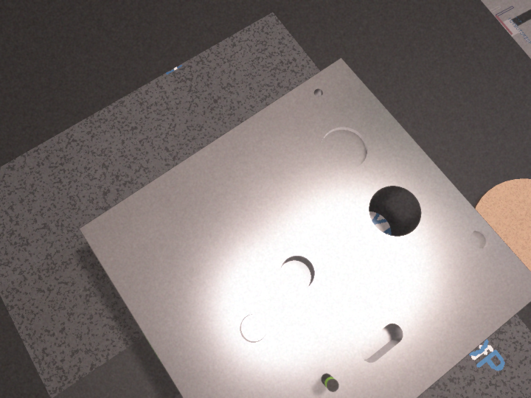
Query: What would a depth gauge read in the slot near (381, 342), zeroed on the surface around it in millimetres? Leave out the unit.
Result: 17
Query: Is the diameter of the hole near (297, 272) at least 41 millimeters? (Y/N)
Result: N.
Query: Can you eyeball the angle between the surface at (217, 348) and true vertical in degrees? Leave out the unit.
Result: 90
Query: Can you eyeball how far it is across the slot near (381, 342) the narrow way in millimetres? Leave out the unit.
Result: 10
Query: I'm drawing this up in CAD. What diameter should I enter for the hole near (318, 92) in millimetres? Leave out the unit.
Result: 5
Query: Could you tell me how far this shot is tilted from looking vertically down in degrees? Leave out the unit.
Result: 16
